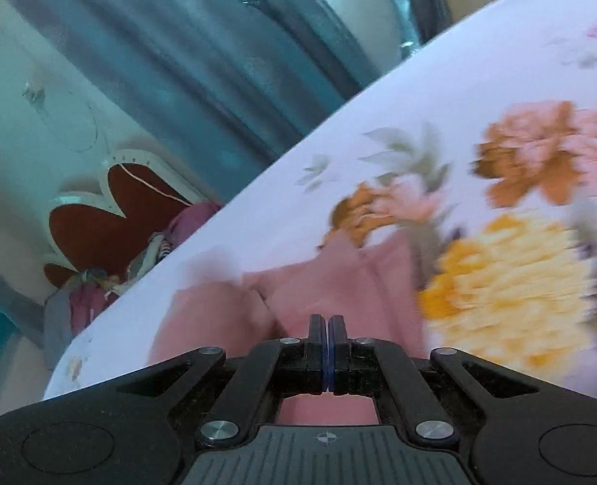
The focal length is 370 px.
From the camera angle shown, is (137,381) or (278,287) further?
(278,287)

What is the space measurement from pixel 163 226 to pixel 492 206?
1.661 metres

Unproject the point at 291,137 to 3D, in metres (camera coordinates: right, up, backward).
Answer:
(-0.031, 0.400, -1.357)

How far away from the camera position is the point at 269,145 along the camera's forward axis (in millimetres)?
1377

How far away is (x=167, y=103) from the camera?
1.245 meters

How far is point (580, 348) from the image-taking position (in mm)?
133

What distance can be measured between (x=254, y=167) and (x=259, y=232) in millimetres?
1050

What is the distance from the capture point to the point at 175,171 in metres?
1.540

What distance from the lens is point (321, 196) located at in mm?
380

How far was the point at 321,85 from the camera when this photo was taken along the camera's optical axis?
3.892 ft

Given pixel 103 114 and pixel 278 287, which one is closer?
pixel 278 287

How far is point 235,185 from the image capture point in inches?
58.42

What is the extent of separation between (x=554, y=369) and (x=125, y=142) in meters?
1.648

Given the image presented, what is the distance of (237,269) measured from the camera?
413mm

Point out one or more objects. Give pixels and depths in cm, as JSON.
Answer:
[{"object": "pink garment", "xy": [327, 284], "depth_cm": 29.3}]

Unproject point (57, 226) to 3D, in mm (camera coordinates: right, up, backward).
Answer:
(-1352, 84, -1723)

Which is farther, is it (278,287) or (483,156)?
(278,287)

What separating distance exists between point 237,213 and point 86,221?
157.9cm
